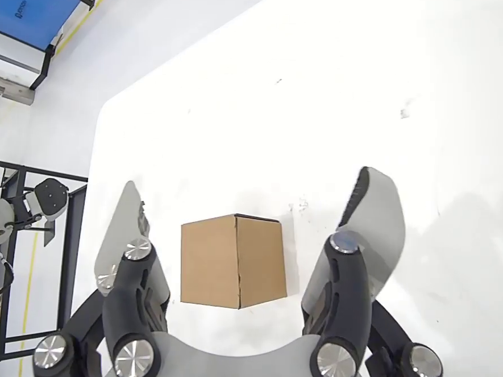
width across the cardboard box	0.110 meters
